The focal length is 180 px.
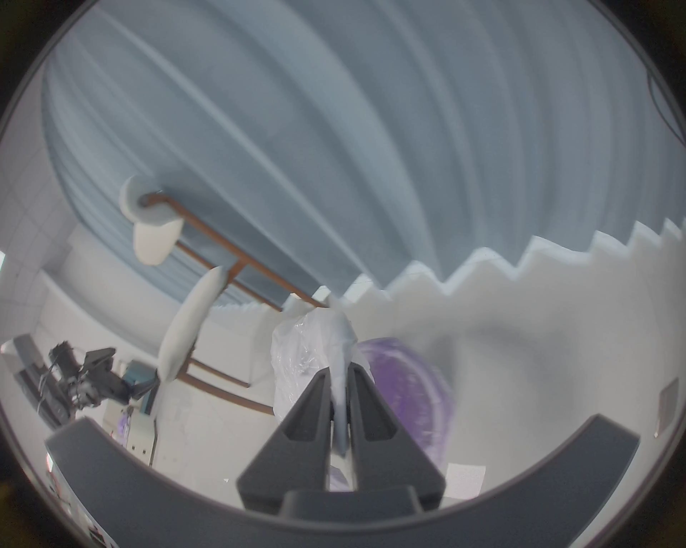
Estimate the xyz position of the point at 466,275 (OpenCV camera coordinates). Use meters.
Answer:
(0.353, 0.004, 0.468)

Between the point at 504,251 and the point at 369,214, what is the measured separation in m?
0.387

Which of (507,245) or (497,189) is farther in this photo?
(507,245)

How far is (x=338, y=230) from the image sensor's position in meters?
0.436

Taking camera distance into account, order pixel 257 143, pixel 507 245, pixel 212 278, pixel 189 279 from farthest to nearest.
pixel 189 279 > pixel 212 278 > pixel 507 245 > pixel 257 143

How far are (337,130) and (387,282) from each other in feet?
1.458

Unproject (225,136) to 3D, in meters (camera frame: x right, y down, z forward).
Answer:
(-0.282, -0.333, 0.336)

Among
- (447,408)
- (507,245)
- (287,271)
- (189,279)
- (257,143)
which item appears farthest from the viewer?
(189,279)

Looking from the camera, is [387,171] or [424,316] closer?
[387,171]

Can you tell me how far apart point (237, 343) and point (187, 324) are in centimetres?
79.2

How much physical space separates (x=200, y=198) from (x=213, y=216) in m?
0.073

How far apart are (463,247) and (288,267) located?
23.19 inches

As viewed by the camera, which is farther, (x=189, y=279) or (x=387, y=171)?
(x=189, y=279)

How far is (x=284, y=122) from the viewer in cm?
27.5

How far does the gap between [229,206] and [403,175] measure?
0.523 m

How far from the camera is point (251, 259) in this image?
531 millimetres

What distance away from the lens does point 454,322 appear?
42.7 cm

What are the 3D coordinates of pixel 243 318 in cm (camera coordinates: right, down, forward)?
(-66.2, 29.6, 113.8)

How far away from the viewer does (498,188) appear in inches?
11.08

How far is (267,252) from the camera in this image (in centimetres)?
63.9

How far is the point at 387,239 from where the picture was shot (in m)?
0.490

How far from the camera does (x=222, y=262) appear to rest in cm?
69.5

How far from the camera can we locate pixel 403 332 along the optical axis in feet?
1.655
